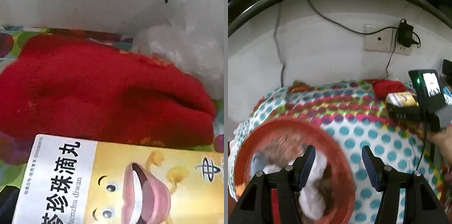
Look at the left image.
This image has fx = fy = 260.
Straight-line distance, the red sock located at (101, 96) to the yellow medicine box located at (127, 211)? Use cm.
4.2 centimeters
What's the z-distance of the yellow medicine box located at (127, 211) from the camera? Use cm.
8.7 centimeters
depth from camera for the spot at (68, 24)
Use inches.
7.5 inches
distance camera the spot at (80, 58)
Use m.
0.103 meters
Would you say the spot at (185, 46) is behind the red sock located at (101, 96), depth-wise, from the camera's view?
yep
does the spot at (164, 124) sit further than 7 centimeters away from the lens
yep
